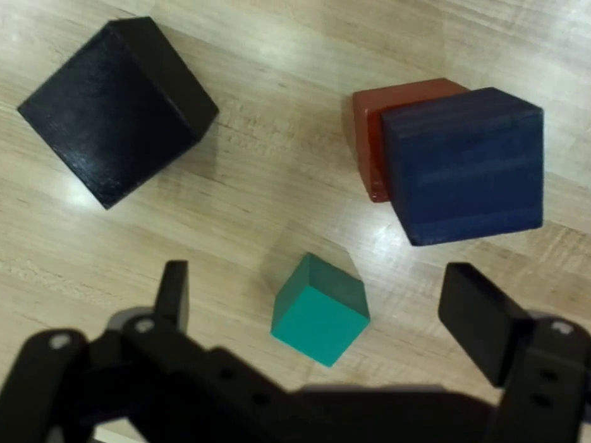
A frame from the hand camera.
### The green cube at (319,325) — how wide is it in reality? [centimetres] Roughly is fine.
6

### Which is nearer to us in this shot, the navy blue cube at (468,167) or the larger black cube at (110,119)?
navy blue cube

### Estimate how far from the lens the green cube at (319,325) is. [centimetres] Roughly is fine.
28

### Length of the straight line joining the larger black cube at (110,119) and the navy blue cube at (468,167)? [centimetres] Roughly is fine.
16

